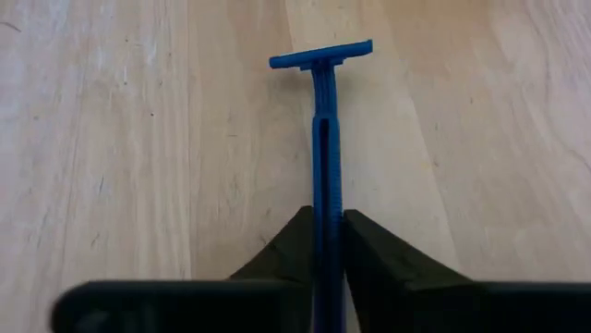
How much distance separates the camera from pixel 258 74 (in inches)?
3.54

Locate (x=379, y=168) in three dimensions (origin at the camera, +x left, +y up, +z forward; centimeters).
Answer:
(-2.3, 0.0, 8.5)

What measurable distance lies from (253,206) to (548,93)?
0.315 ft

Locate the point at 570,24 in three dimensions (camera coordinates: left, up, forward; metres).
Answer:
(-0.088, 0.046, 0.095)

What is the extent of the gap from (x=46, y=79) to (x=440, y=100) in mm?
119

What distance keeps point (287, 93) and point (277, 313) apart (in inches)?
2.62

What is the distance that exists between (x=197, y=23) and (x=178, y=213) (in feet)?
0.19

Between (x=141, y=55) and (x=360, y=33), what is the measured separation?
68mm

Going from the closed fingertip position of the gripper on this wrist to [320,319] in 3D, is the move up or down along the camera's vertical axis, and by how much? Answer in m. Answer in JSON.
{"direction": "down", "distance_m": 0.021}

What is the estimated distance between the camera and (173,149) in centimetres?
8.5

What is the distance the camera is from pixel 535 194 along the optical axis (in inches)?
3.33

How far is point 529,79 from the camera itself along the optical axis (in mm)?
91

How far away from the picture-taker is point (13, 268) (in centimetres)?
7.8

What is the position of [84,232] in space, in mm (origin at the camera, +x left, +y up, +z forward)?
(58, -18, 80)

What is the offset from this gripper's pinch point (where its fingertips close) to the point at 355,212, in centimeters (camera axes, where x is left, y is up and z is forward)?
(-0.5, 0.7, -3.1)

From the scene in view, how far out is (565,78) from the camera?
92 millimetres

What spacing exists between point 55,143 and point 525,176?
0.14 meters

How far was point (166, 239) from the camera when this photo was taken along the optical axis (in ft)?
0.26

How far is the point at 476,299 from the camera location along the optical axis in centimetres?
3.5

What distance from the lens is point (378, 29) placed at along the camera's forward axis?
9.4 centimetres

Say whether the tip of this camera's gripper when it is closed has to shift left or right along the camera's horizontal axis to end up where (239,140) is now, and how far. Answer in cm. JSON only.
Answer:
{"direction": "left", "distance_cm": 2.7}

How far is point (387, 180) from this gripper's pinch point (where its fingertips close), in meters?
0.03
